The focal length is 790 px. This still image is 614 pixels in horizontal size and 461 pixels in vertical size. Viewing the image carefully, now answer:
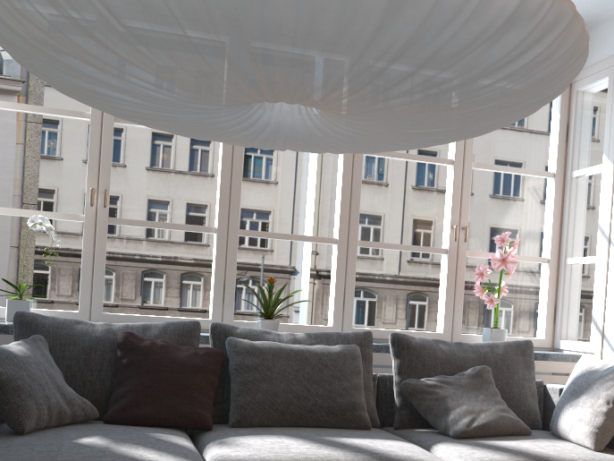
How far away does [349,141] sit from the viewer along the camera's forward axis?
2.23 metres

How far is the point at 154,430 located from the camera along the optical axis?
10.5 feet

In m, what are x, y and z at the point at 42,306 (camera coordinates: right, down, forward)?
(-19.36, 5.61, 58.50)

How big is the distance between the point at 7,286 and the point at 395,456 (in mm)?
58918

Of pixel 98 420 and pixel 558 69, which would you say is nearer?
pixel 558 69

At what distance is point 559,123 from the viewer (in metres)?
4.94

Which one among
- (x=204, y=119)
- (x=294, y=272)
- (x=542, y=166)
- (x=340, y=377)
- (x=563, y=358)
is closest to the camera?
(x=204, y=119)

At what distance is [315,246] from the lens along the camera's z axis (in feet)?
182

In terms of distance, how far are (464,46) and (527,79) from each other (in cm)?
28

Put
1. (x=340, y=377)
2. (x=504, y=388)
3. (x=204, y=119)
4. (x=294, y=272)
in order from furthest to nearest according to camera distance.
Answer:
1. (x=294, y=272)
2. (x=504, y=388)
3. (x=340, y=377)
4. (x=204, y=119)

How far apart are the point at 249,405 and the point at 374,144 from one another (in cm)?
162

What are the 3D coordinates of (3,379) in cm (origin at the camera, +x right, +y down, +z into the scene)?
(-115, 56, 300)

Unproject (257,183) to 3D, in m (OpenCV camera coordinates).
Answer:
(-3.58, -3.34, 58.83)

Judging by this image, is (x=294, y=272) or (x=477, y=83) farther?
(x=294, y=272)

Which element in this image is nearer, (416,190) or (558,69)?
(558,69)

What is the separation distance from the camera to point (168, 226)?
14.1ft

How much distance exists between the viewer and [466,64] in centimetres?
165

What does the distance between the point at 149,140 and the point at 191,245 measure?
8.32 meters

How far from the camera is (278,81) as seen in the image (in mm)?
1721

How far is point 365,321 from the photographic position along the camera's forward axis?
54.0m

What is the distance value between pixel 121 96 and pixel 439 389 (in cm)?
231

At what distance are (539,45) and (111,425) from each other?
235 centimetres

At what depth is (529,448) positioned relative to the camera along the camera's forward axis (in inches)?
130
